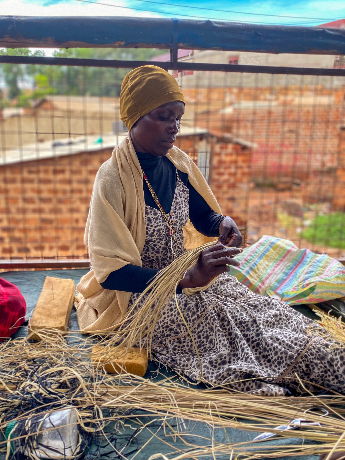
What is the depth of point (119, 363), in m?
1.82
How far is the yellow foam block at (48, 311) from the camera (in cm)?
231.2
